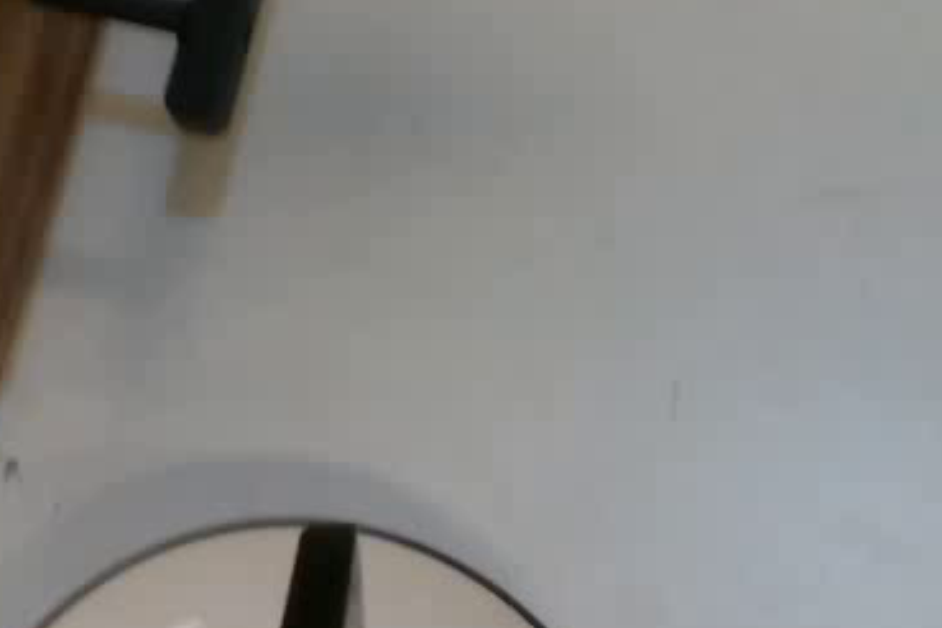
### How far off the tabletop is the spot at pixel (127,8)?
0.070 meters

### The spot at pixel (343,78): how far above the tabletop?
0.000 meters

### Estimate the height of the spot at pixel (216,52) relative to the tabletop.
0.070 meters

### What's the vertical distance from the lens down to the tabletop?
0.422 meters

